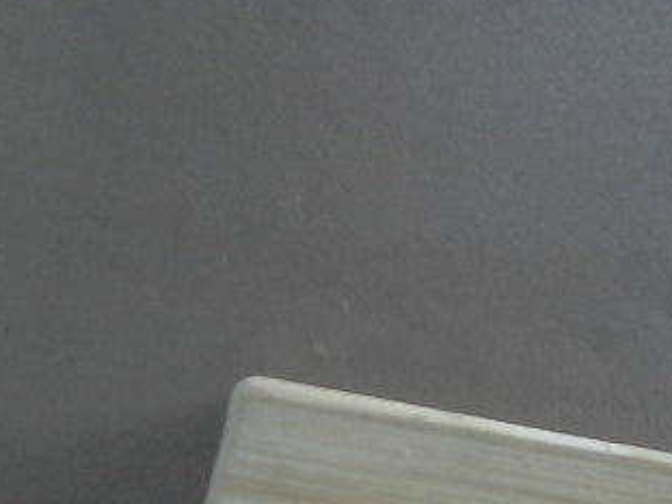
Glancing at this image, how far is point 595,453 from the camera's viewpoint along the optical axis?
16.4 centimetres

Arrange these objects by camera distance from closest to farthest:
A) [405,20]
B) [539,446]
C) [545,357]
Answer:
[539,446] < [545,357] < [405,20]

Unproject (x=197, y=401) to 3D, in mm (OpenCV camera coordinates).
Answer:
(-26, 28, 191)

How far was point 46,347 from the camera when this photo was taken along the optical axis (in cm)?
19.6

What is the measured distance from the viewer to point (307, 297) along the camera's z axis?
194 millimetres

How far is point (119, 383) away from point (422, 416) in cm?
6.0

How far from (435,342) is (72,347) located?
0.069m

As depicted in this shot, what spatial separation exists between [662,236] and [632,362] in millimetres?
26

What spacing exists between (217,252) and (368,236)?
30 millimetres

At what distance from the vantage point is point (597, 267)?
0.625 ft

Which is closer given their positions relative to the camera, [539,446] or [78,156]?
[539,446]

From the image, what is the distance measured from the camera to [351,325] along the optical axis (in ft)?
0.629

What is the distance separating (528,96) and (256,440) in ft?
0.289

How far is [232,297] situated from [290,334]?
1.4 centimetres

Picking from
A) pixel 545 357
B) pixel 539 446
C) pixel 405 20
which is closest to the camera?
pixel 539 446

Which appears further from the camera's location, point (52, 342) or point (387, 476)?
point (52, 342)

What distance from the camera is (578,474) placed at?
0.163 m

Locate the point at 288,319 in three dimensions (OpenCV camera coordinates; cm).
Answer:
(-0.9, 1.3, 19.3)

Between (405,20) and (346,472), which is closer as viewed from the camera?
(346,472)

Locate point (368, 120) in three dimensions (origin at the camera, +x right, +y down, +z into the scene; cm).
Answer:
(0.7, -2.7, 20.3)

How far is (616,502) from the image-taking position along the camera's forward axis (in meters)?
0.161

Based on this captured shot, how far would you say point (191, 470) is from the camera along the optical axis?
18.7cm

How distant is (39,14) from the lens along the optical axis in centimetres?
21.6
